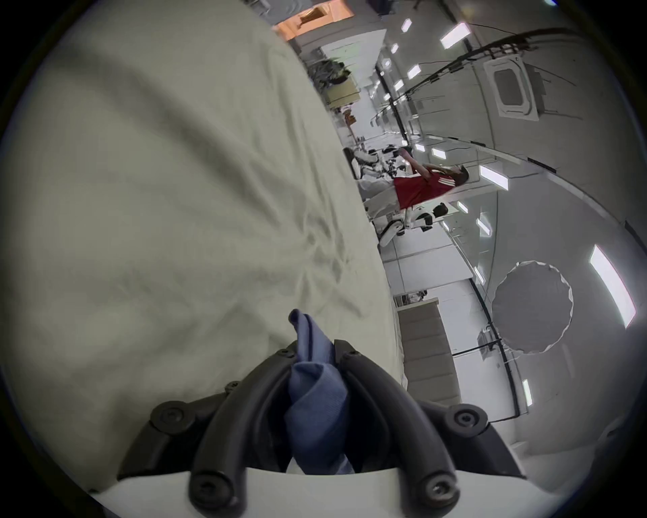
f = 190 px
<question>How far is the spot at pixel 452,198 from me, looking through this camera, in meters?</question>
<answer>5.393 meters.</answer>
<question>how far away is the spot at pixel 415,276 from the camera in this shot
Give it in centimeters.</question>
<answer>316.8 centimeters.</answer>
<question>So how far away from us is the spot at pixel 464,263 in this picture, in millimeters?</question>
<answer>2795 millimeters.</answer>
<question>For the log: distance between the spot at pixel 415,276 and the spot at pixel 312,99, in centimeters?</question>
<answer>323.9 centimeters.</answer>
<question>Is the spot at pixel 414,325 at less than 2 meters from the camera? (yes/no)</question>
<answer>Yes.</answer>
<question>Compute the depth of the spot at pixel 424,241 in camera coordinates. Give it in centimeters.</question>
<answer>376.8 centimeters.</answer>
